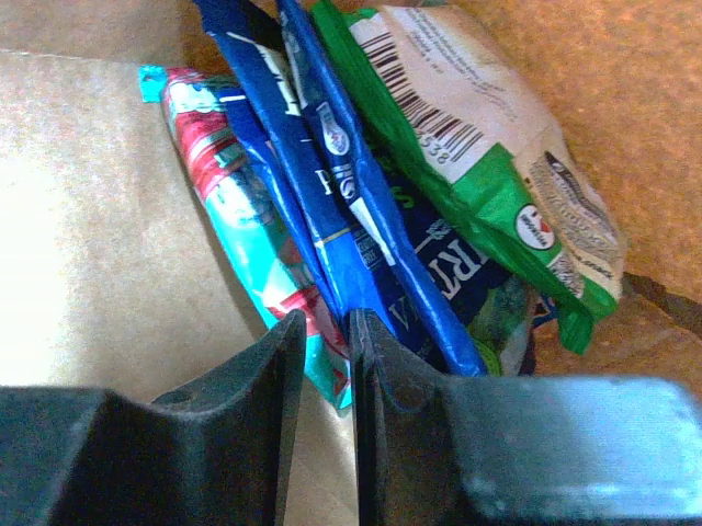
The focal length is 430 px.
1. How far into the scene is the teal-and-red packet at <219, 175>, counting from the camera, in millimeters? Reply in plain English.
Along the camera's viewing axis, the teal-and-red packet at <219, 175> is 162 mm out.
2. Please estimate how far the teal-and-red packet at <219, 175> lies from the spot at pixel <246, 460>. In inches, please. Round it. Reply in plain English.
In the real scene, the teal-and-red packet at <219, 175> and the spot at pixel <246, 460> are separated by 5 in, point to point.
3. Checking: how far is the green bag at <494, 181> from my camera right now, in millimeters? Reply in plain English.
In camera coordinates, the green bag at <494, 181> has a depth of 178 mm.
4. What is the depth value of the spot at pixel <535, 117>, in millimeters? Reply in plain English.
The camera sees the spot at pixel <535, 117> at a depth of 208 mm.
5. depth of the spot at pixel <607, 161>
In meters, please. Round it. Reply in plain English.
The camera is separated from the spot at pixel <607, 161> by 0.22 m.
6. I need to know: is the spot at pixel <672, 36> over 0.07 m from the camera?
Yes.
